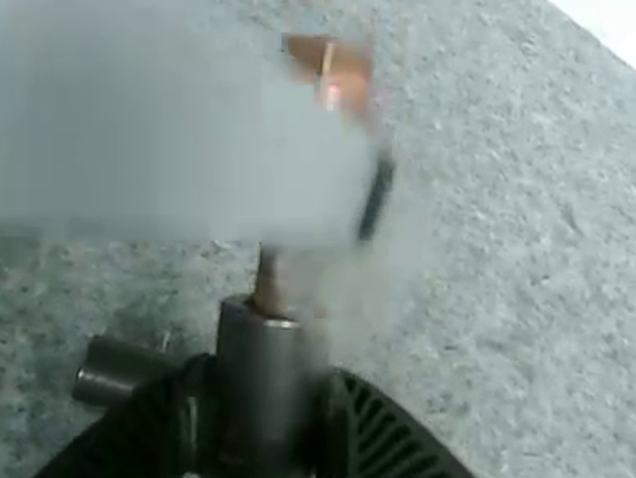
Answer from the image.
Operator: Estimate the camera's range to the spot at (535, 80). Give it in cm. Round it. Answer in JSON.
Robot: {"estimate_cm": 38}
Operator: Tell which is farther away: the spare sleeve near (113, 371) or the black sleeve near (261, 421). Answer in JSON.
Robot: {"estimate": "spare sleeve"}
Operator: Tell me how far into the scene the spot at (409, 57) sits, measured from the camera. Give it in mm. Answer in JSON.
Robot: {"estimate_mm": 351}
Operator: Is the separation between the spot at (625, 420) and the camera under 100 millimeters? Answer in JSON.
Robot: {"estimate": false}
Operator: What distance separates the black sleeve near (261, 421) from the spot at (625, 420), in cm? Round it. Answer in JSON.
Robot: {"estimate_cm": 18}
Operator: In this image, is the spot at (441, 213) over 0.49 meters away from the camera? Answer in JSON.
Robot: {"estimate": false}
